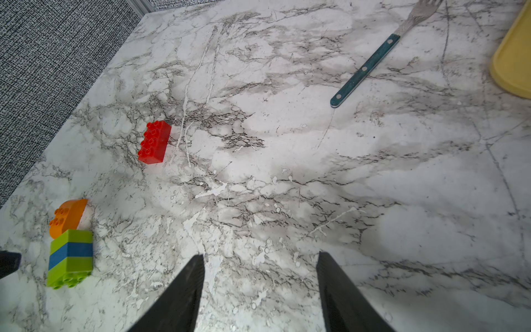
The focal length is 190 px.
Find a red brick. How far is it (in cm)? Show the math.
Pixel: (153, 142)
Endpoints: (148, 164), (159, 121)
Apparent size = √((159 - 148)² + (164 - 121)²) = 44 px
Real size ≈ 6.8 cm
Depth = focal length · real size / apparent size = 190 · 6.8 / 44 = 29.4 cm
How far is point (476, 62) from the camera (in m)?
0.20
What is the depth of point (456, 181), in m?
0.17
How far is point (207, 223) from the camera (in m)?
0.23
